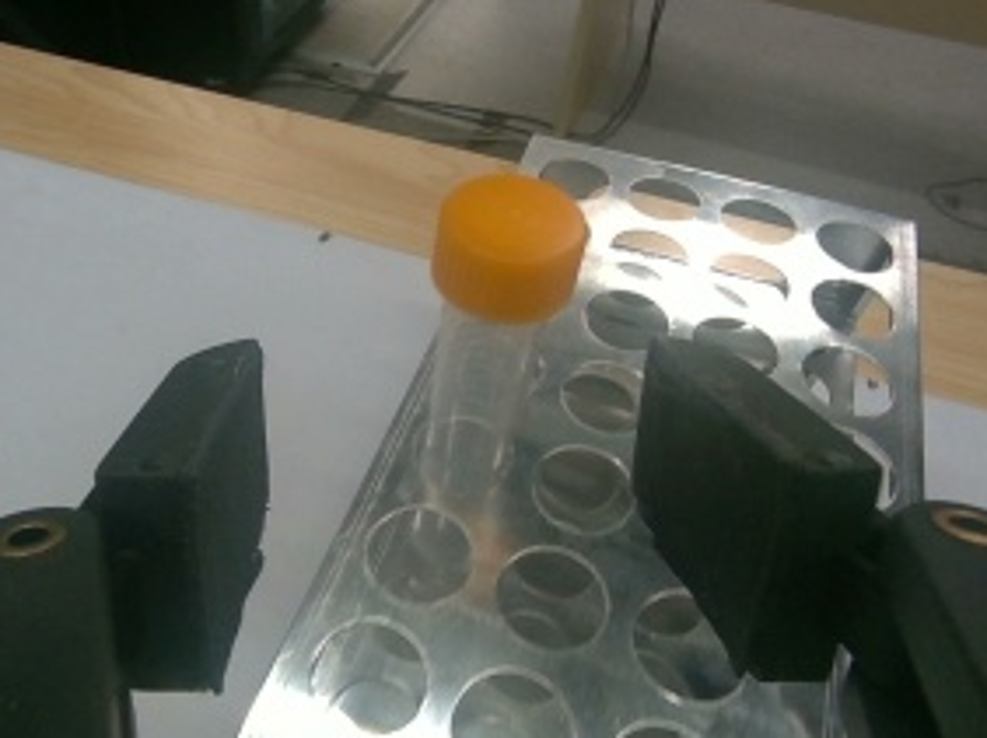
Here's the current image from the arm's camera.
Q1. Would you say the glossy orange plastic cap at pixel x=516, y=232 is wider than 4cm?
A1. no

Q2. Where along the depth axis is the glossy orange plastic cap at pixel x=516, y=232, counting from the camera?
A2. 10.4cm

